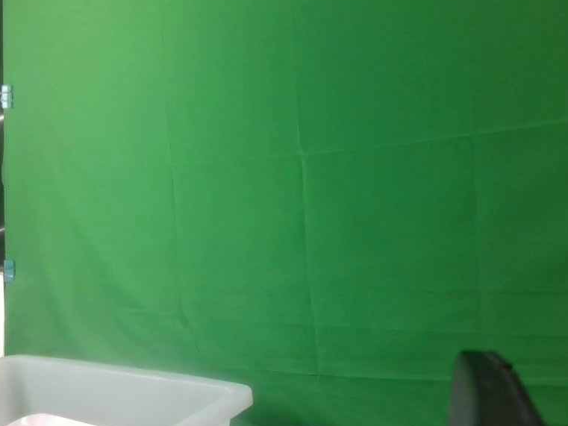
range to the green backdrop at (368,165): 74.0 cm.
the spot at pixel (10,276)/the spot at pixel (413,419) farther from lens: The spot at pixel (10,276).
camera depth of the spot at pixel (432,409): 71.3 cm.
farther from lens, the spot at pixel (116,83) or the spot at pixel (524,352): The spot at pixel (116,83).
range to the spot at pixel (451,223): 69.8 cm.
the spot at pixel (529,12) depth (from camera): 65.8 cm.
